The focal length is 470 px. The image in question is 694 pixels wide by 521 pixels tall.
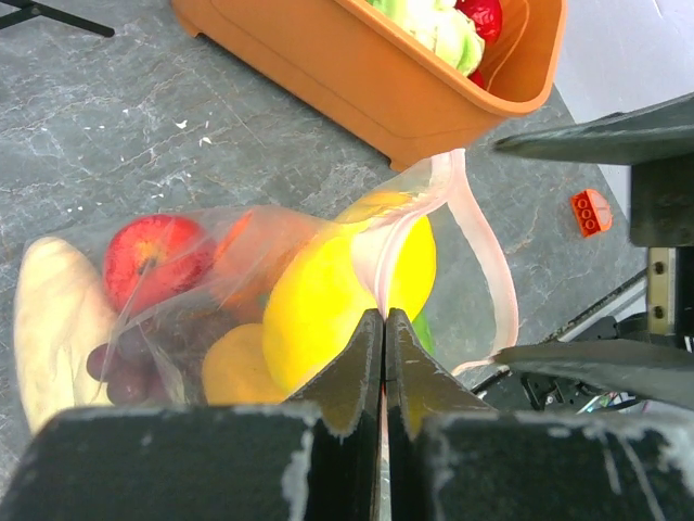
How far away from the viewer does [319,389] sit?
8.7 cm

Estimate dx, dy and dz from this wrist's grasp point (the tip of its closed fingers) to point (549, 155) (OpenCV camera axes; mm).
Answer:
(66, -60, 26)

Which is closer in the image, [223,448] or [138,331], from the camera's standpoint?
[223,448]

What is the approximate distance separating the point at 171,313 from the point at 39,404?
10.1 centimetres

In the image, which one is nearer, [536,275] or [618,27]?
[536,275]

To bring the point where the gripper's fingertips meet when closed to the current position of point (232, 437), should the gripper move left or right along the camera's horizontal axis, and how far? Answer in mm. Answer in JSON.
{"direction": "left", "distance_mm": 20}

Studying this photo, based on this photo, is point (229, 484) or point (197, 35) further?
point (197, 35)

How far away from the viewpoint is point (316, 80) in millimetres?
453

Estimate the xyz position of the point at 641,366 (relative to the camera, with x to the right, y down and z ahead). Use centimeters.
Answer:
(10.0, 3.6, 15.0)

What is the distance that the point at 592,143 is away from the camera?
0.526 ft

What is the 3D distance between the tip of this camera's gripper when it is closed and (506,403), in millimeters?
406

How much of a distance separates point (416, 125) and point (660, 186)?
0.929 ft

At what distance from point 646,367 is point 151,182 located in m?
0.394

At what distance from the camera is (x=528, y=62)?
489mm

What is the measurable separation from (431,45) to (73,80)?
315 mm

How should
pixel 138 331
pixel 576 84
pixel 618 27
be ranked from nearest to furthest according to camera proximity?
pixel 138 331, pixel 618 27, pixel 576 84

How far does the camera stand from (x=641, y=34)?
650mm

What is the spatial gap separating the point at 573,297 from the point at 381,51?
41.0cm

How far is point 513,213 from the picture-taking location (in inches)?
23.55

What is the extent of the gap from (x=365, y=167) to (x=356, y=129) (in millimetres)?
46

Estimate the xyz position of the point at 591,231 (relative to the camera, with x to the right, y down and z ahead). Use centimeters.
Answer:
(34.9, -4.1, 63.8)

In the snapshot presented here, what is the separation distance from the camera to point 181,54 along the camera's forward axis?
47.1cm

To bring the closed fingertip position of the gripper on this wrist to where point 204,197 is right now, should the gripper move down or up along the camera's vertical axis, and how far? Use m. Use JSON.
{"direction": "up", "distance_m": 0.076}

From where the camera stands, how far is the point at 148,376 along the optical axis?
0.307 metres

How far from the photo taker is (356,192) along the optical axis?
50.5cm

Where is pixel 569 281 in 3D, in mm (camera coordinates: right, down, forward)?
(300, 28, 604)

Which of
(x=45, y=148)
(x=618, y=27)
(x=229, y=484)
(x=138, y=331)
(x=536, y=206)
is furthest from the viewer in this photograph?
(x=618, y=27)
